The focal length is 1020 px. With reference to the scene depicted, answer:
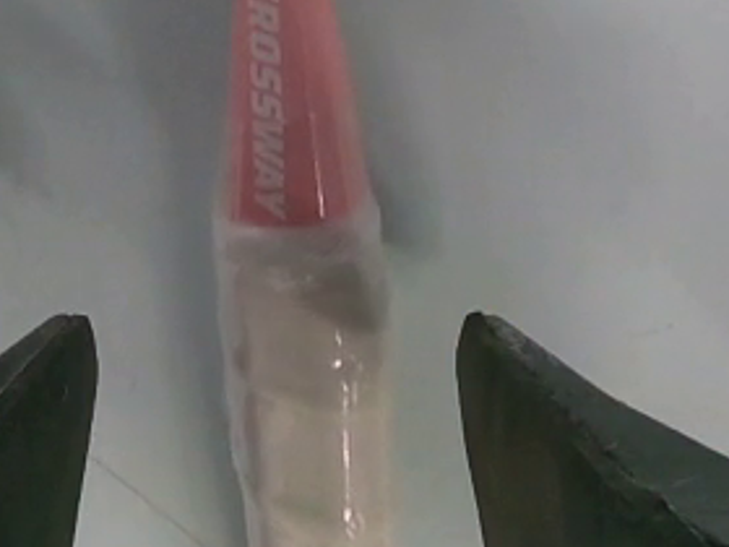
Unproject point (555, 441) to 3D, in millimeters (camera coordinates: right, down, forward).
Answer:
(19, 16, 102)

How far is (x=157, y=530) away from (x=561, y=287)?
3.74 inches

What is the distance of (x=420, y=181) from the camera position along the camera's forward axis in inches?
6.15

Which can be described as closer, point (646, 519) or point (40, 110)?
point (646, 519)

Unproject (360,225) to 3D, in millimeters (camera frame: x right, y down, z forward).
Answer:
(-1, -7, 146)

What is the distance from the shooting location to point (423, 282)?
6.50 inches

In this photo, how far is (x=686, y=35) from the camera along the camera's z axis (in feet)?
0.463

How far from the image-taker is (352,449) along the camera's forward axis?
16.1 centimetres

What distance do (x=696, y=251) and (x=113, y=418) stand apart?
10.6 cm

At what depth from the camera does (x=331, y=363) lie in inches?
6.00

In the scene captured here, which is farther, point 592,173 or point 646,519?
point 592,173

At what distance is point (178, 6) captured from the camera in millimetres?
148

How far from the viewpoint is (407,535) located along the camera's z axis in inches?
7.55

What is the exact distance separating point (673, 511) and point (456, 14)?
3.23 inches

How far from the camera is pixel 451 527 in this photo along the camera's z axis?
0.190 metres

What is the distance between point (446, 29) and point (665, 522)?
84mm

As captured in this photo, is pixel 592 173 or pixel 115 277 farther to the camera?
pixel 115 277

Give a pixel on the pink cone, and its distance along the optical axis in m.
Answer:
(287,105), 0.136 m
